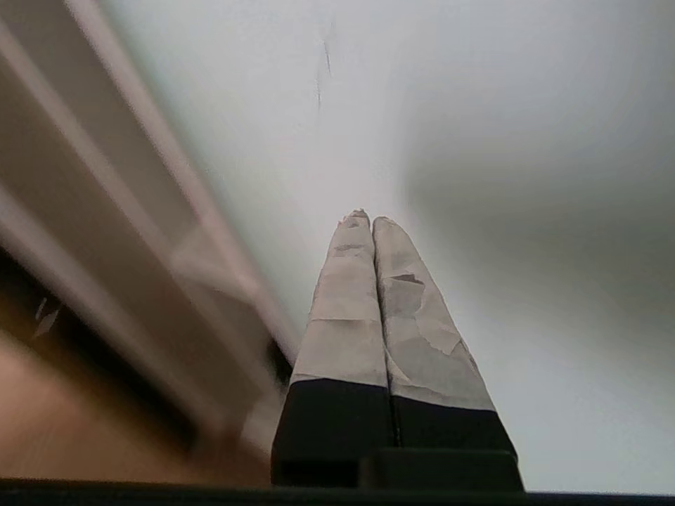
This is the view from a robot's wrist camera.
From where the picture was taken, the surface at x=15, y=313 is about 67.4 centimetres away.
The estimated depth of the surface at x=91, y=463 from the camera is 110.5 centimetres.
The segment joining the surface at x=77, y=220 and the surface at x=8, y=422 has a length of 104.1 centimetres.
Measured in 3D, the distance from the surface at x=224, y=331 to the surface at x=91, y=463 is 59.3 centimetres.
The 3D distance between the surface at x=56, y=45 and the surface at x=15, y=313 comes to 40.7 centimetres.
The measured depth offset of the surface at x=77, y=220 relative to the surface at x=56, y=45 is 8.8 centimetres.
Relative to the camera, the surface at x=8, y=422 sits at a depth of 126.4 centimetres.
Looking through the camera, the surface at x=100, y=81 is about 56.2 centimetres away.
